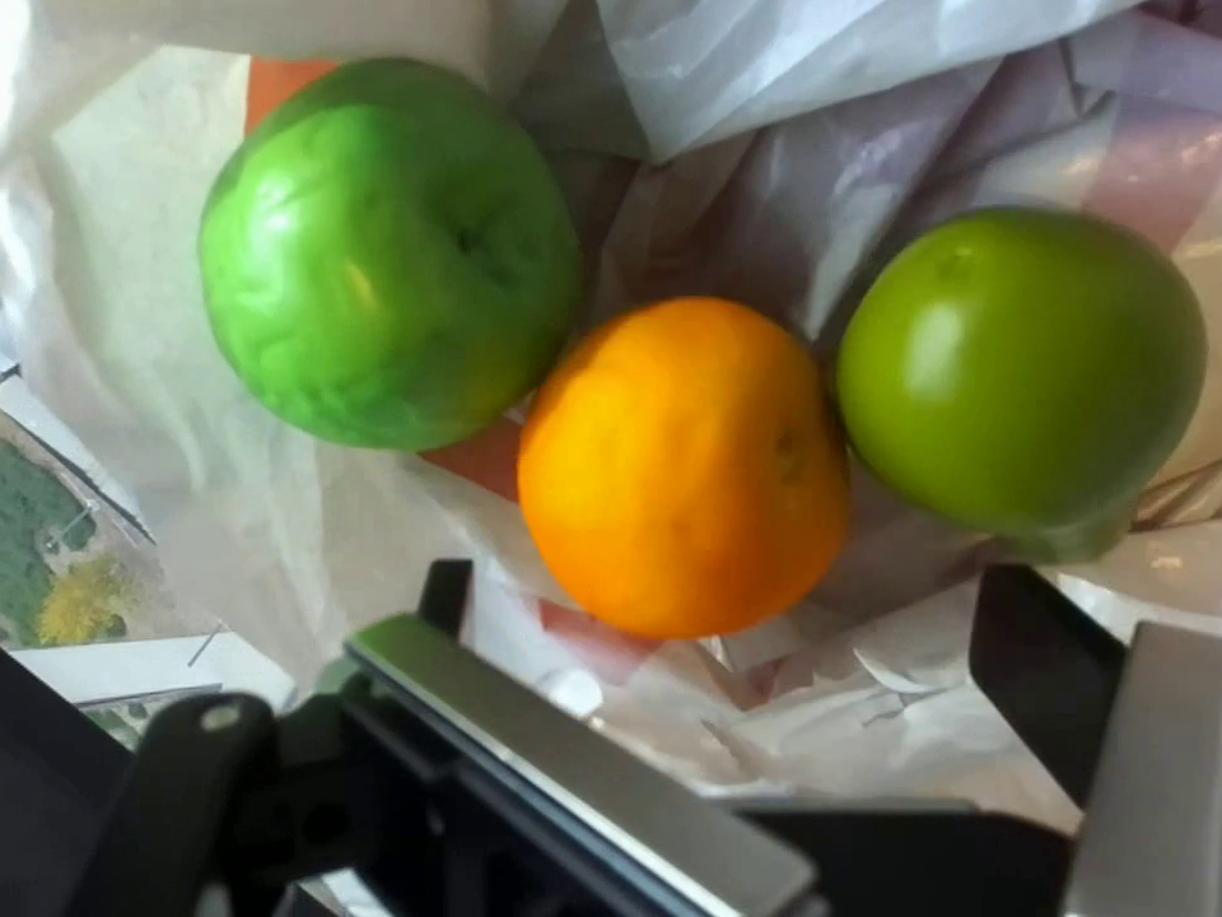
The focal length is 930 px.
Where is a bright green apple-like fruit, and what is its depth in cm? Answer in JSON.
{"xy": [388, 254], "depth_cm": 15.2}
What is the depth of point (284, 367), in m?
0.16
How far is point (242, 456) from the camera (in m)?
0.20
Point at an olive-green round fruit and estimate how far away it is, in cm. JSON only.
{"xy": [1018, 368], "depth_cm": 15.5}
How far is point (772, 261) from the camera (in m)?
0.21
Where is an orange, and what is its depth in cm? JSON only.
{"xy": [682, 471], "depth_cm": 16.4}
